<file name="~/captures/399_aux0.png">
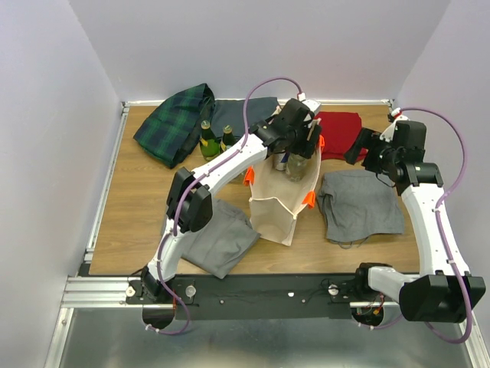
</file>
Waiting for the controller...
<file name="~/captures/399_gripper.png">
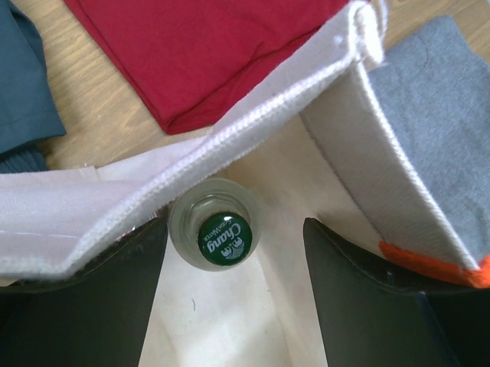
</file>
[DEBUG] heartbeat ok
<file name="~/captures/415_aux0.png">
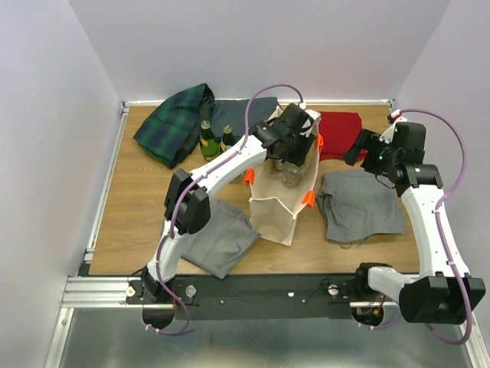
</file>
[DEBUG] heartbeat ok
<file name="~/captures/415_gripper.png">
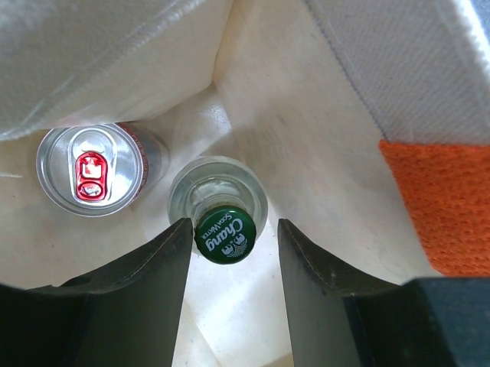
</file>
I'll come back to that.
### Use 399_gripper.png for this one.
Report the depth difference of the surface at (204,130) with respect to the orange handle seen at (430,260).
23.8 cm

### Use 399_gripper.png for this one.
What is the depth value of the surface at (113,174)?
29.3 cm

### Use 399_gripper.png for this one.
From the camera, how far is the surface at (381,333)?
6.6 cm

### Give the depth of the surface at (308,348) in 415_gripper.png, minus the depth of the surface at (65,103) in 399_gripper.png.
-21.1 cm

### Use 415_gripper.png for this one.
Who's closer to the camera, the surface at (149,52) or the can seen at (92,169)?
the surface at (149,52)

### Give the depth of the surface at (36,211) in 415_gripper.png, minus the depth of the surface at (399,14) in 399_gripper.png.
-20.3 cm

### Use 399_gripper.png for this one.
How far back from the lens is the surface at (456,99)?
32.2 cm

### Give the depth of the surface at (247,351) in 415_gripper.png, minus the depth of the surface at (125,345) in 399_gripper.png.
22.1 cm

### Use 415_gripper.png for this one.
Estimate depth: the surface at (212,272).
30.5 cm

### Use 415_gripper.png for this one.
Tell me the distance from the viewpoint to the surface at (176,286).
11.5 cm

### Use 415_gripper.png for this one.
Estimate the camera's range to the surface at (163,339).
9.7 cm

